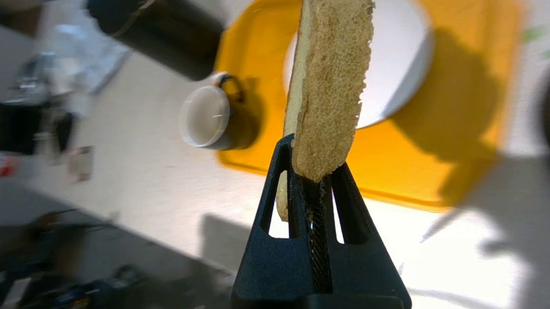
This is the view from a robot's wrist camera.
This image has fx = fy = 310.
<question>Estimate how far the point at [229, 38] lies from the point at [474, 39] in the physical scene.</question>
<answer>~37.5 centimetres</answer>
<question>The point at [208, 223] to the point at [174, 187], how far?</question>
<answer>~11.2 centimetres</answer>
<question>What distance separates the point at [484, 34] from the point at [177, 112]?</question>
<answer>~52.0 centimetres</answer>
<question>Need depth of the point at [474, 39] from the camera.</question>
<answer>~37.9 centimetres</answer>
